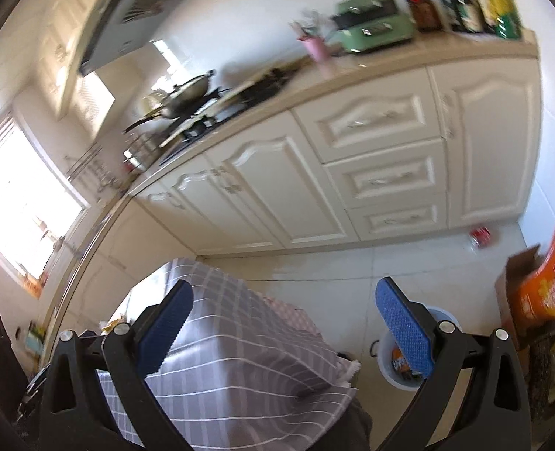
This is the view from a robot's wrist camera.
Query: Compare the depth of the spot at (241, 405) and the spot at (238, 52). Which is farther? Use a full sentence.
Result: From the camera's viewpoint, the farther of the spot at (241, 405) and the spot at (238, 52) is the spot at (238, 52).
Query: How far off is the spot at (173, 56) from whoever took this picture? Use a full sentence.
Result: From the lens, the spot at (173, 56) is about 100.5 centimeters away.
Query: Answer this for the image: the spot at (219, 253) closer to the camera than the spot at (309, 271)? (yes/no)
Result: No
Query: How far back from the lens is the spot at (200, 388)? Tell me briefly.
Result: The spot at (200, 388) is at a depth of 22.1 centimeters.
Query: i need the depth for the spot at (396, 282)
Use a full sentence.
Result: Measured from the camera, the spot at (396, 282) is 85.7 centimeters away.
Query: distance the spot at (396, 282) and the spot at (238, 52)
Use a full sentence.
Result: From the spot at (396, 282) to the spot at (238, 52) it is 136.6 centimeters.
